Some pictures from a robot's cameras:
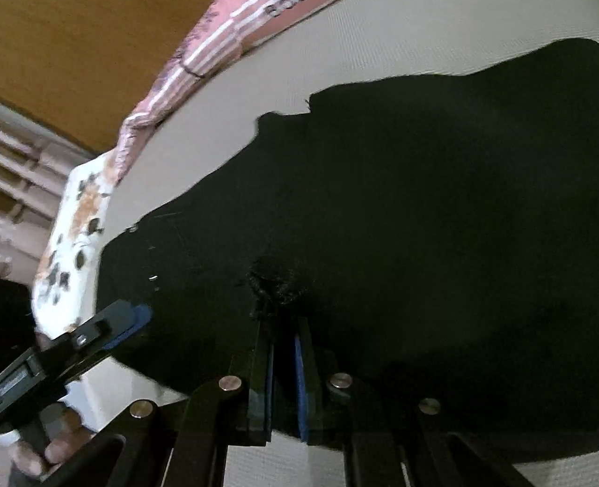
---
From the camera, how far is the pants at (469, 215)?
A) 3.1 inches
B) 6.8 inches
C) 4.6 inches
C
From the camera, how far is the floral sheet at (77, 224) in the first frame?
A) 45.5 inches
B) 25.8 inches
B
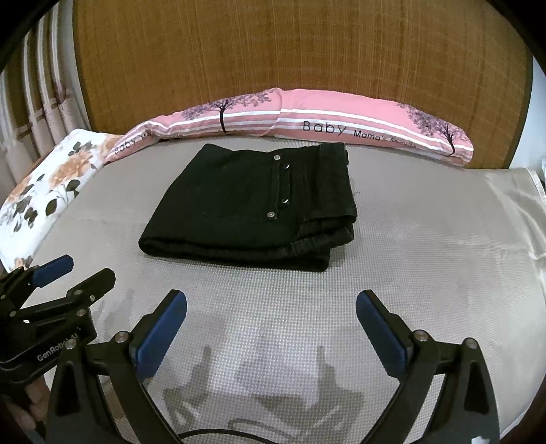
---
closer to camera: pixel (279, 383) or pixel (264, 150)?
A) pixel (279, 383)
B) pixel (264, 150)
A
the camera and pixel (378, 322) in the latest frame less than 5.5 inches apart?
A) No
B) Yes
B
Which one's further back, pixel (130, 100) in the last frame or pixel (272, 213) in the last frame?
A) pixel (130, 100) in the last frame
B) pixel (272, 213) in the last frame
A
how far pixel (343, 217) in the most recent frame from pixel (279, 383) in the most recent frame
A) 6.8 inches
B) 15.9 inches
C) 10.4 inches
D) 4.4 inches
A
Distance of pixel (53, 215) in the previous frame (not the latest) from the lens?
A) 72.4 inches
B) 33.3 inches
B
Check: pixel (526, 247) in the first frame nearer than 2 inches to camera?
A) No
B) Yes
A
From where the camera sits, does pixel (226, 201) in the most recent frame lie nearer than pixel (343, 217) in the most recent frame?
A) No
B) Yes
A
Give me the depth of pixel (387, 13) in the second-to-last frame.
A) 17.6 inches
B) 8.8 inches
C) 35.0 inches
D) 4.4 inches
B
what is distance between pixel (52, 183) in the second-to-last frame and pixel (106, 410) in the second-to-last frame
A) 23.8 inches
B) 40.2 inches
B
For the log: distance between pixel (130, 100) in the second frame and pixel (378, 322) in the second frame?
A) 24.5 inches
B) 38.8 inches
B
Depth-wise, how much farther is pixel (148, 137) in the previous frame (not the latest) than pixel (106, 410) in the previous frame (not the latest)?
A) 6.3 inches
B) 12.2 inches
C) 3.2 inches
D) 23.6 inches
B
